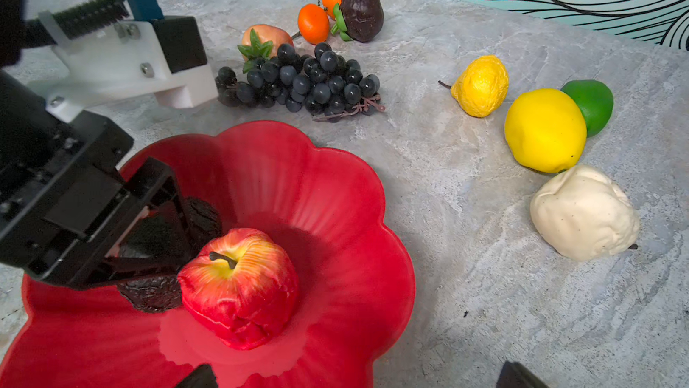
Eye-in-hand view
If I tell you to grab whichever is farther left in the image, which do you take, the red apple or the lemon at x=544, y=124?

The red apple

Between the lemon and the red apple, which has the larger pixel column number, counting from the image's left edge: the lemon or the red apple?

The lemon

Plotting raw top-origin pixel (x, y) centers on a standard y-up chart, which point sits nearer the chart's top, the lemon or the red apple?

The red apple

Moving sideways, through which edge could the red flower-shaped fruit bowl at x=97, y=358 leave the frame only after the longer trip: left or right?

Right

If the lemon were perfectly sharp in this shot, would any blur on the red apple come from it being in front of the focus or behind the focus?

In front of the focus

